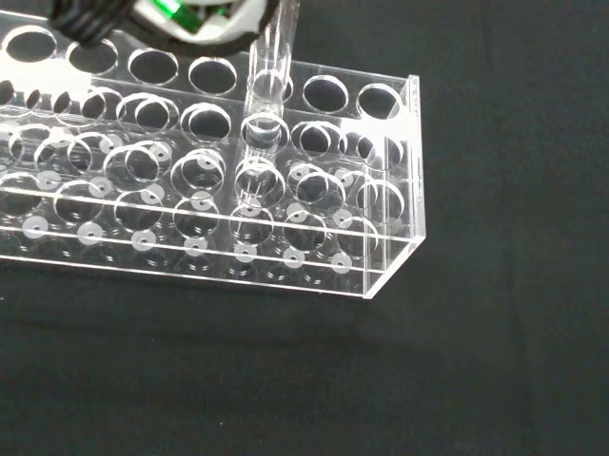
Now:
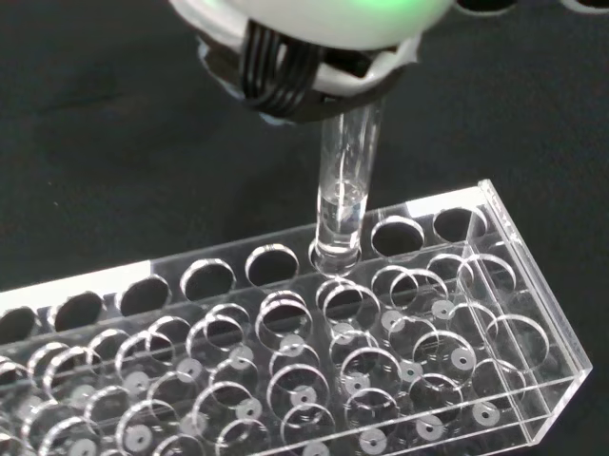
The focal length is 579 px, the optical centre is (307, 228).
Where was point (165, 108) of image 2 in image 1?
out of view
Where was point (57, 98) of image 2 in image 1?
out of view
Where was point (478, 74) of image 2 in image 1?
out of view
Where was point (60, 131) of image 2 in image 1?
out of view
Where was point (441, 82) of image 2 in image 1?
out of view
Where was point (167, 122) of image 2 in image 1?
out of view
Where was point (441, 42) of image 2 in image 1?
out of view
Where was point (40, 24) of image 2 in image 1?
out of view
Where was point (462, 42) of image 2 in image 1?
out of view
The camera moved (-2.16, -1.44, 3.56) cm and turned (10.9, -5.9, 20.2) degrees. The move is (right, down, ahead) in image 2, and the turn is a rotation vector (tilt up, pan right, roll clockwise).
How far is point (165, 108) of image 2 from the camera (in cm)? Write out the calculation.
Same point in image 1: out of view, so can't triangulate
Depth by eye ≈ 38.0 cm
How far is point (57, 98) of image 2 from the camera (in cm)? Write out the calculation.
Same point in image 1: out of view, so can't triangulate
Depth by eye ≈ 39.5 cm
